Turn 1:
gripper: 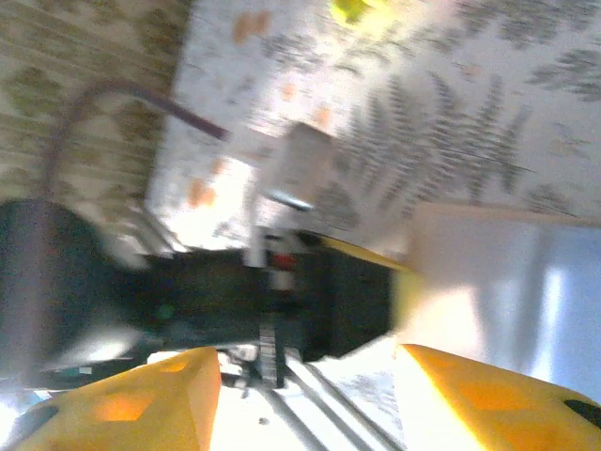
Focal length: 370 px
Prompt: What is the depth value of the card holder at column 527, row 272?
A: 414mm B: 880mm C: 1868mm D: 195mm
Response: D

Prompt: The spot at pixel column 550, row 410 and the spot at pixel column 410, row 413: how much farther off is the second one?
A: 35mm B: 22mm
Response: B

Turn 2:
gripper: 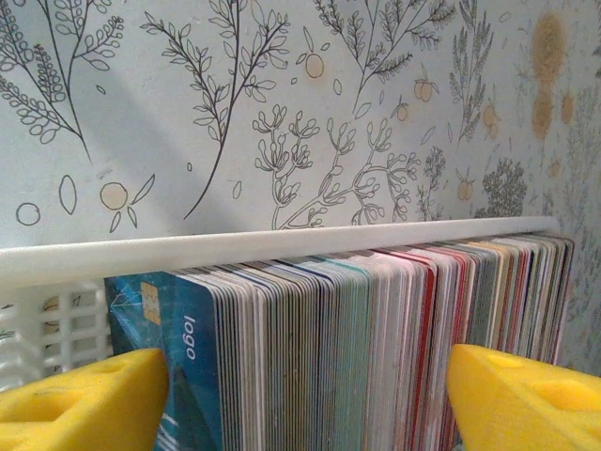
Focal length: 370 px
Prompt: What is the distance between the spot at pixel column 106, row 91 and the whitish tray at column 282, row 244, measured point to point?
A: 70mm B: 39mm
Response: A

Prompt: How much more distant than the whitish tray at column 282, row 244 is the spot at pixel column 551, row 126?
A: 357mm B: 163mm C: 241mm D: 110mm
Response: B

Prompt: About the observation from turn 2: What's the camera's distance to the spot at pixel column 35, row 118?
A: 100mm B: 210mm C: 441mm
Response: A

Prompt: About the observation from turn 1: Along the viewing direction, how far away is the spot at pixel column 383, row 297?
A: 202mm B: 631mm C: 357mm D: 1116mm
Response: A

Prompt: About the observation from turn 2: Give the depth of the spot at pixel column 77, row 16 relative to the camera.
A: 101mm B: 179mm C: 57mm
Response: A

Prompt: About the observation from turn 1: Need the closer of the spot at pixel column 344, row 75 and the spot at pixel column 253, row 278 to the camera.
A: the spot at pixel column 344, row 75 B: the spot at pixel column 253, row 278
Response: B

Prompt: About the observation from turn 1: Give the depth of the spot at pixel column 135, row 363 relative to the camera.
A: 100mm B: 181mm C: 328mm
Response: B

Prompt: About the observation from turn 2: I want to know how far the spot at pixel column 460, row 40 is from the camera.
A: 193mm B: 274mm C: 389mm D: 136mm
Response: A

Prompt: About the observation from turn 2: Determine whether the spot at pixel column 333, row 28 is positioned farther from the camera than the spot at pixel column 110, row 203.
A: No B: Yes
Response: B

